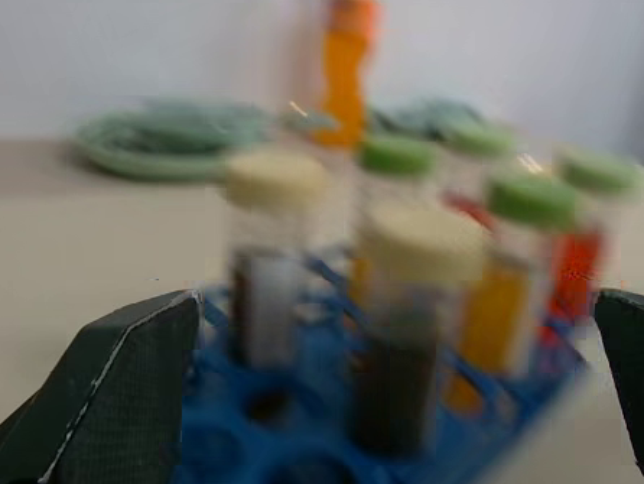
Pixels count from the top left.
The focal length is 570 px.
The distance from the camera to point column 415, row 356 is 168 mm.
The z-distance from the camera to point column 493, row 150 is 275 mm.
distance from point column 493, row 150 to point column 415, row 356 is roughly 144 mm
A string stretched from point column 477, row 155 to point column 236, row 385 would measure 160 mm.
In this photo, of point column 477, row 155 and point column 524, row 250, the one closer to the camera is point column 524, row 250.
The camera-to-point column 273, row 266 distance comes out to 197 mm.
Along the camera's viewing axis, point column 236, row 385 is 204 mm out.
